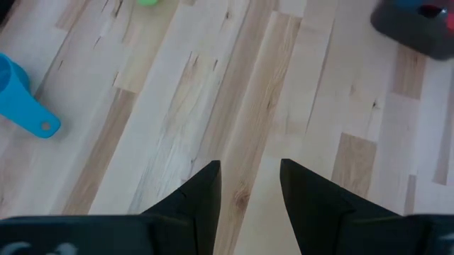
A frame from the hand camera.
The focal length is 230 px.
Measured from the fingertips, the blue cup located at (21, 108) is 294 mm away.
